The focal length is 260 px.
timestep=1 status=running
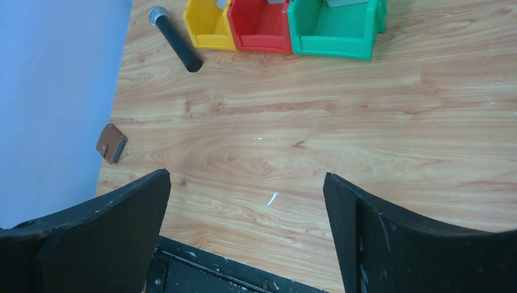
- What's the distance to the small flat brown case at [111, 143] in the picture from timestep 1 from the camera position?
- About 68.6 cm.
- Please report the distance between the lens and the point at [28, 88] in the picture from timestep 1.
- About 63.8 cm.
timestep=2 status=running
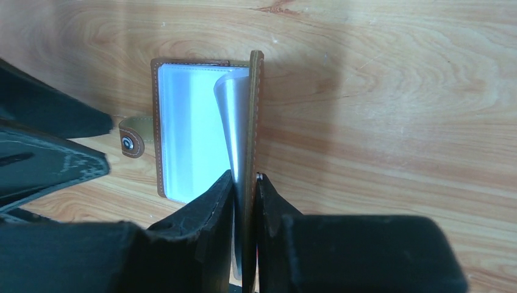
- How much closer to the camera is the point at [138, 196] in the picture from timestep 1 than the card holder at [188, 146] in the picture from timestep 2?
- 6.6 cm.
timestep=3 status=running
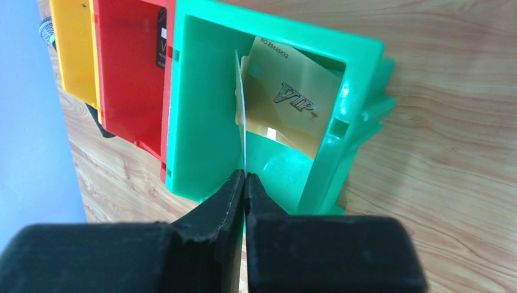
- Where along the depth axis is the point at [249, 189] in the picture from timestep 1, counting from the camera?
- About 45.0 cm.
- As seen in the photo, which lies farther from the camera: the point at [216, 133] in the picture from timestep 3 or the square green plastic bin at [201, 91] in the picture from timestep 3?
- The point at [216, 133] in the picture from timestep 3.
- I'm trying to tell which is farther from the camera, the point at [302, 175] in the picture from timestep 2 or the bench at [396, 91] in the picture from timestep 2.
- The point at [302, 175] in the picture from timestep 2.
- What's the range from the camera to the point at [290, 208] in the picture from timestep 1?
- About 40.4 cm.
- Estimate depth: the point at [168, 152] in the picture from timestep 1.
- About 58.2 cm.
